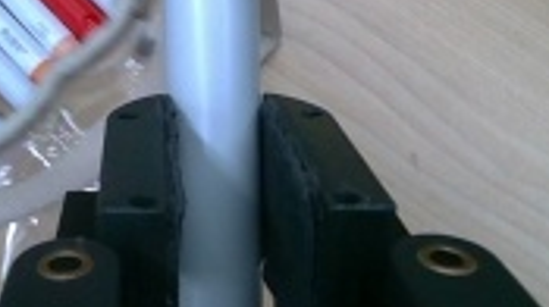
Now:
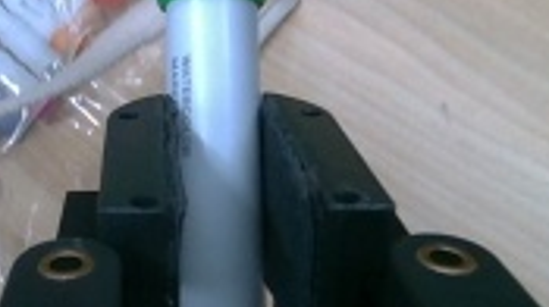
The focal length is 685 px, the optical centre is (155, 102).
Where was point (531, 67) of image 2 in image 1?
[500, 120]
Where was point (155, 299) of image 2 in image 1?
on the gripper
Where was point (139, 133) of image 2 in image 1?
on the gripper
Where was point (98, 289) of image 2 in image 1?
on the gripper
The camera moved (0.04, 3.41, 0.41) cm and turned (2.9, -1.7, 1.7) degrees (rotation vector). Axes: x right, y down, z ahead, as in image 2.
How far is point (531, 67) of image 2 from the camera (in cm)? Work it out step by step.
In image 1: (500, 120)
Lens distortion: small
Corrected for the turn = (500, 120) rotated by (-2.9, 1.7, -1.7) degrees = (528, 145)
Disparity in y = 145 - 67 = 78 px
Pixels from centre = 145 - 102 = 43 px
Depth = (focal length · move down - pixels from centre · move ahead) / disparity = (685 · 3.41 - 43 · 0.41) / 78 = (2335.85 - 17.63) / 78 = 2318.22 / 78 = 29.7 cm
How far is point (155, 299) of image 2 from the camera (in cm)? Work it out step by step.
In image 1: it moves with the camera, so can't triangulate
Depth ≈ 7.4 cm
